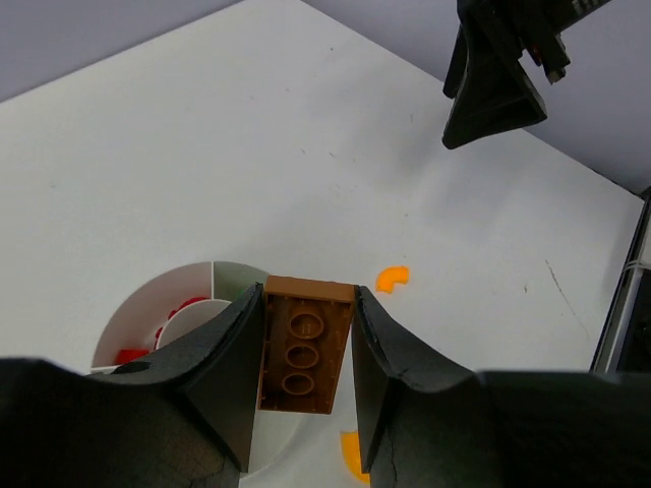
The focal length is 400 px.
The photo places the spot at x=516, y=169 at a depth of 55.3 cm.
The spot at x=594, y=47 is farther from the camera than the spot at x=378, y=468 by 45.0 cm.
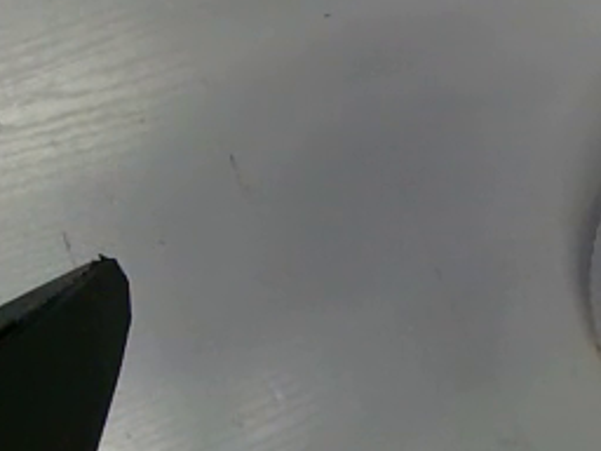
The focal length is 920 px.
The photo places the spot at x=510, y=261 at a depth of 35.7 cm.
